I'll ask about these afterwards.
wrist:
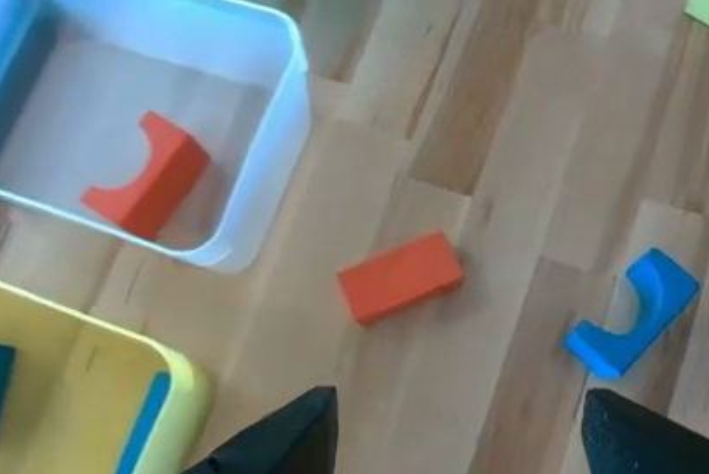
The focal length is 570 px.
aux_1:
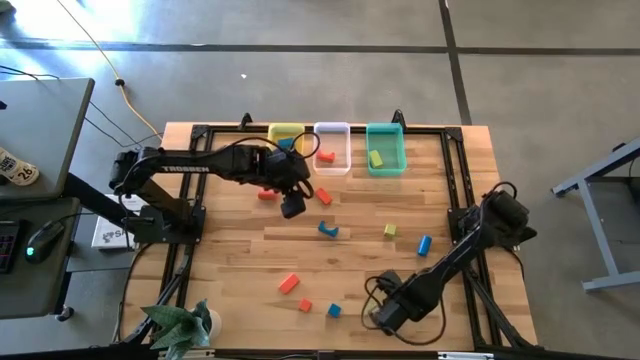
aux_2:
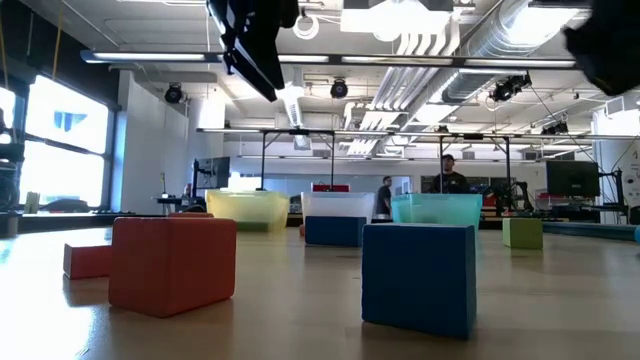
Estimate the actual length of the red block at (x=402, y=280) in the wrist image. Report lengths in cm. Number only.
6.4
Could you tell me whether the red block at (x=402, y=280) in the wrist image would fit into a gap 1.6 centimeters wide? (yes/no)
No.
